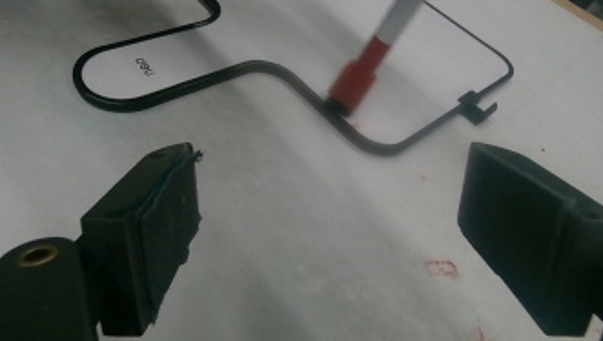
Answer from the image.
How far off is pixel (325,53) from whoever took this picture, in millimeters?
226

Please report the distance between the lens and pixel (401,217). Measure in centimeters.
17

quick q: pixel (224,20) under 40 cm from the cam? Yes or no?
yes

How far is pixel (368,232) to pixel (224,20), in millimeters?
143

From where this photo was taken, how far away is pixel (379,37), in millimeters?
166

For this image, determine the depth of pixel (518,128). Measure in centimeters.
24

